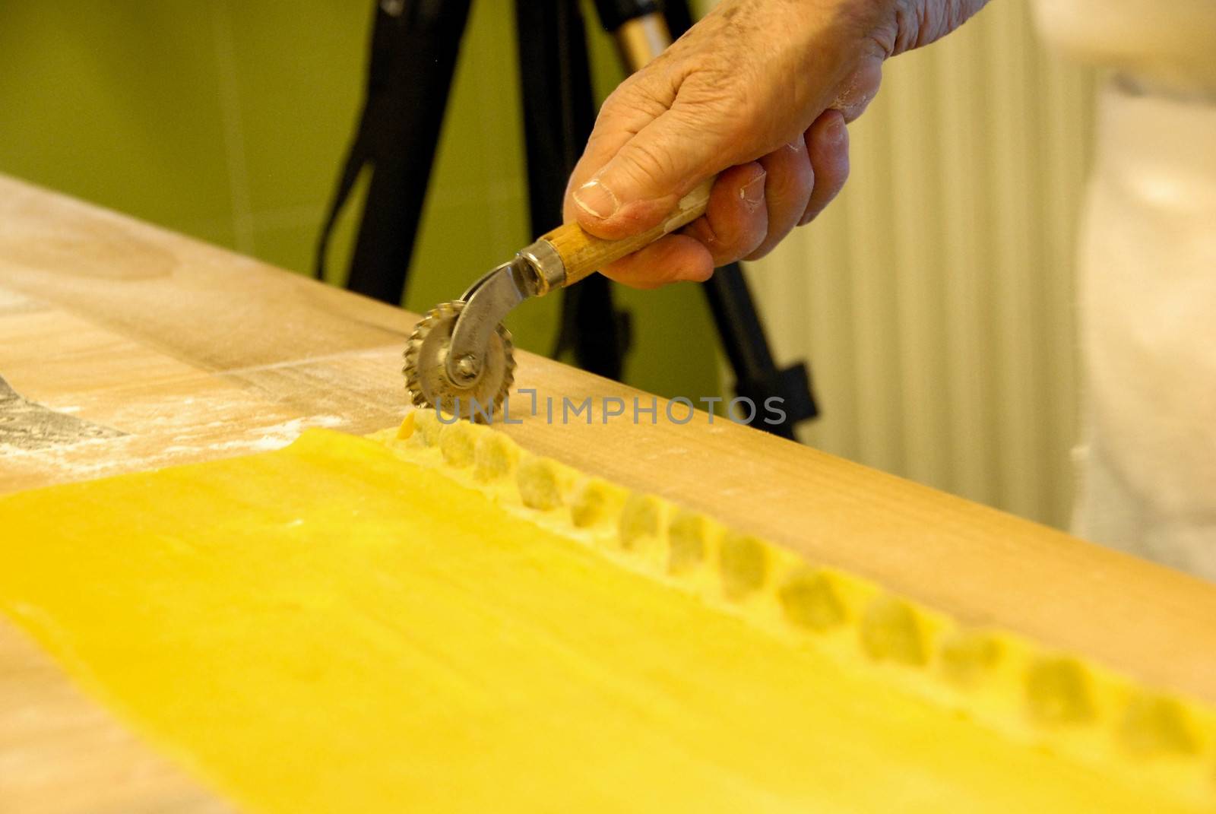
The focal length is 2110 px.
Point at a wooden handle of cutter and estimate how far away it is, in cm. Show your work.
Location: (611, 251)
Edges: (562, 259), (708, 204)
Size in pixels = sqrt((708 - 562)^2 + (259 - 204)^2) = 156 px
Actual size ≈ 5.5 cm
Depth = focal length * actual size / size in pixels = 2110 * 5.5 / 156 = 74.4 cm
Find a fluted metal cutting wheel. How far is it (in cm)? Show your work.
Location: (435, 368)
Edges: (410, 336), (504, 400)
Size in pixels = sqrt((504 - 410)^2 + (400 - 336)^2) = 114 px
Actual size ≈ 3.8 cm
Depth = focal length * actual size / size in pixels = 2110 * 3.8 / 114 = 70.3 cm
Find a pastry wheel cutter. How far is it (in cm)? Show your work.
Location: (474, 320)
Edges: (409, 391), (710, 179)
Size in pixels = sqrt((710 - 409)^2 + (391 - 179)^2) = 368 px
Actual size ≈ 12.4 cm
Depth = focal length * actual size / size in pixels = 2110 * 12.4 / 368 = 71.1 cm
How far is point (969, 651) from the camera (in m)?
0.525
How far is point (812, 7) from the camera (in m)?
0.792
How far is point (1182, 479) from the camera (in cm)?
72.2
